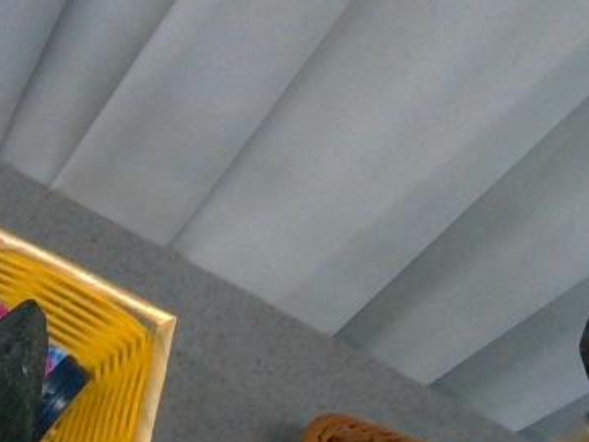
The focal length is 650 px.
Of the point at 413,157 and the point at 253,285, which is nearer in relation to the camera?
the point at 413,157

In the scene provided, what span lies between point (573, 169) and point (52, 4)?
0.368 m

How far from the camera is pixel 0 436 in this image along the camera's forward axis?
8.2 cm

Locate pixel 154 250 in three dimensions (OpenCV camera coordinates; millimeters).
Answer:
(-111, 23, 506)

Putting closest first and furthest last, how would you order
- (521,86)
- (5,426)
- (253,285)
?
(5,426) → (521,86) → (253,285)

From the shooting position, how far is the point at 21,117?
0.434 metres

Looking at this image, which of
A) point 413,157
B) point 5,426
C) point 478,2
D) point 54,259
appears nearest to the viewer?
point 5,426

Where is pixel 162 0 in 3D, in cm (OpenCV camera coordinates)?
(-8.0, -13.3, 38.3)

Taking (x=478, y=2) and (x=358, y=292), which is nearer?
(x=478, y=2)

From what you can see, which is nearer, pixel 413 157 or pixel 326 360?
pixel 413 157

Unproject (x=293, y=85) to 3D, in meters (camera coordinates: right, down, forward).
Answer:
(-0.001, -0.087, 0.413)

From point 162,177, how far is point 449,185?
200 mm

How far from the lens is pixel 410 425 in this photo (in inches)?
22.37

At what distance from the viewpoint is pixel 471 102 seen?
1.364 ft

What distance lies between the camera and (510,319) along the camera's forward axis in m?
0.538

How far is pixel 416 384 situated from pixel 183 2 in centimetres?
41.5

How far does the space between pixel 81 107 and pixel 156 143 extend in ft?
0.188

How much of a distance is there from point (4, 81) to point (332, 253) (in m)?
0.263

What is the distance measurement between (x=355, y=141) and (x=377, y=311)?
184mm

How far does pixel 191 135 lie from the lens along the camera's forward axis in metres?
0.423

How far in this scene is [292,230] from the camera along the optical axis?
485 mm

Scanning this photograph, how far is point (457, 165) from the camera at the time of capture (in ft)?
1.460

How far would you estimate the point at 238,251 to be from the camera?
50.3 cm
